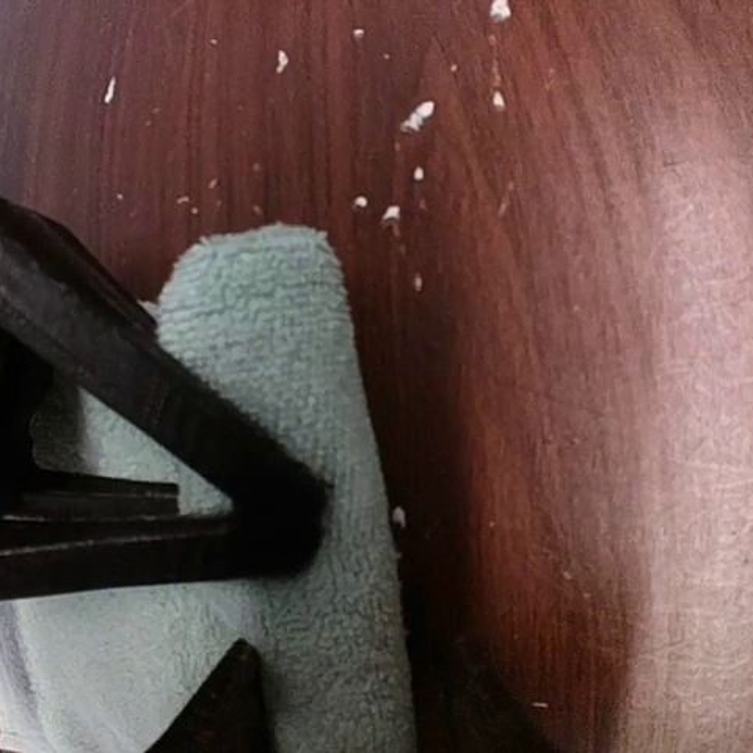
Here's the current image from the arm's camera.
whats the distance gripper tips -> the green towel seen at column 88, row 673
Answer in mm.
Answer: About 83mm.
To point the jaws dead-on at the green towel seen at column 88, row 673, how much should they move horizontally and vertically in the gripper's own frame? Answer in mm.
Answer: Left: 74mm and down: 34mm.
